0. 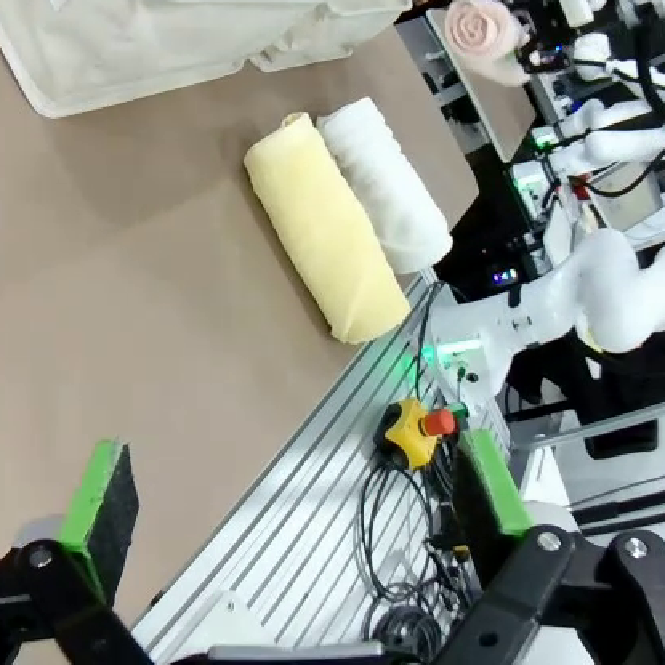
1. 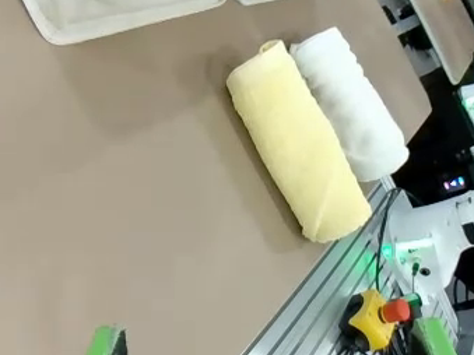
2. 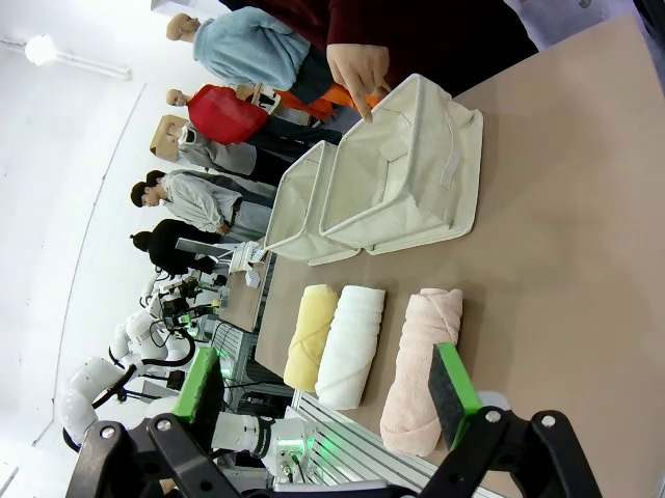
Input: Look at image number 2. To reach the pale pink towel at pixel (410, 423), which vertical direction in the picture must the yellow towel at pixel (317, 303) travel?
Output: down
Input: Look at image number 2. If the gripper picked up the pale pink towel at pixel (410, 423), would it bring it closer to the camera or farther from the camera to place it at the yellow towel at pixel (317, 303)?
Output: farther
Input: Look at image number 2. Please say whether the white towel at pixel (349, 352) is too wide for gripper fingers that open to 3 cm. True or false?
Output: True
